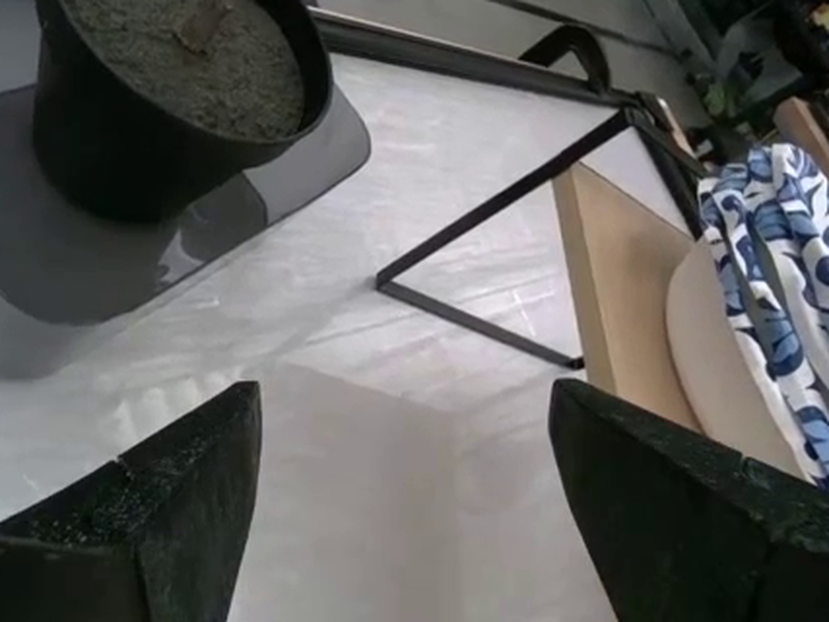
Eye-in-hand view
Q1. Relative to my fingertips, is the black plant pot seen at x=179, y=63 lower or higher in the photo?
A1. Higher

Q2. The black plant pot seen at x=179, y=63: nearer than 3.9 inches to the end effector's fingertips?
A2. No

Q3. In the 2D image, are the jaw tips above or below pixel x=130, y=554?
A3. Above

